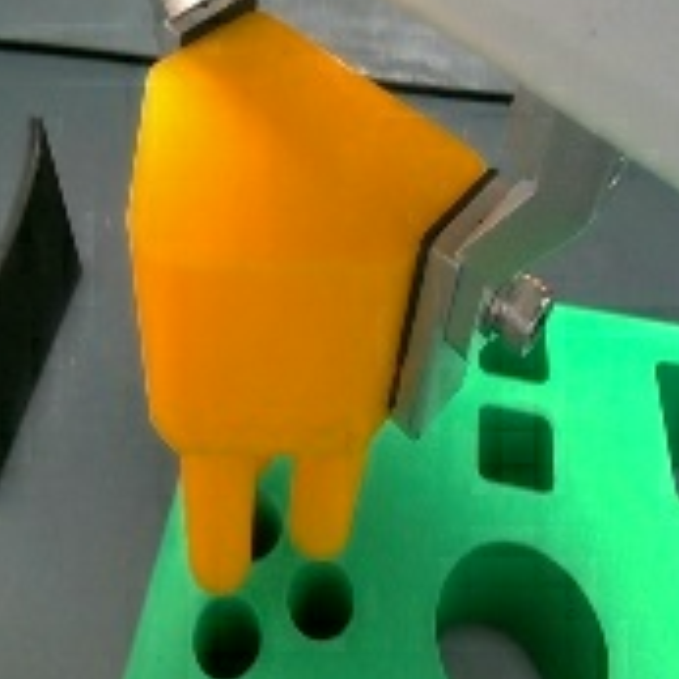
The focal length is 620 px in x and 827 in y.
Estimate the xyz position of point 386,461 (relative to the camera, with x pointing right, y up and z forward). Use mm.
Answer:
(17, -34, 226)

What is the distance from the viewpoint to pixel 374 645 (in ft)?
0.62

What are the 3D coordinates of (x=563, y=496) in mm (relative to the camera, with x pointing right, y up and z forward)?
(78, -42, 223)

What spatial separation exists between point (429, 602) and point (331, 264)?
0.365ft

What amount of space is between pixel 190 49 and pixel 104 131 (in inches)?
12.08

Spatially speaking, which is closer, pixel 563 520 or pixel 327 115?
pixel 327 115

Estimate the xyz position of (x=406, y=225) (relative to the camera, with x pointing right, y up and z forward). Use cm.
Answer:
(1.3, 1.7, 12.8)

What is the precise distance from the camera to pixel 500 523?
0.22m

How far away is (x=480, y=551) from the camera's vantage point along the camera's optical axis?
0.21 m

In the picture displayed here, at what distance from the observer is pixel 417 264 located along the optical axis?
0.13 meters

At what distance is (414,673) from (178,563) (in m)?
0.08

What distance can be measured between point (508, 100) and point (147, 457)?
0.31m

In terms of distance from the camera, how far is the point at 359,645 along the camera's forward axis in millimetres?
189

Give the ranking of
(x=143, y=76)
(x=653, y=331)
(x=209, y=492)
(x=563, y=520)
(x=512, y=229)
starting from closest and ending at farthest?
(x=512, y=229) → (x=209, y=492) → (x=563, y=520) → (x=653, y=331) → (x=143, y=76)

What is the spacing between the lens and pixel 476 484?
8.80 inches

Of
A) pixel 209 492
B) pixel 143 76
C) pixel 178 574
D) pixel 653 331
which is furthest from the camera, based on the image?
pixel 143 76

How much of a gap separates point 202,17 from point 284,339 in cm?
6.0

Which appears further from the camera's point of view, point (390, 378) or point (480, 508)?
point (480, 508)

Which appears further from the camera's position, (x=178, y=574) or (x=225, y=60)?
(x=178, y=574)

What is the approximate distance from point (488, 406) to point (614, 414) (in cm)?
4.7

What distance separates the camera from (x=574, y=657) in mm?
213

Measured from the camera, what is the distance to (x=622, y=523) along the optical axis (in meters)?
0.22

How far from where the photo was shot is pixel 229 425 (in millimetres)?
139
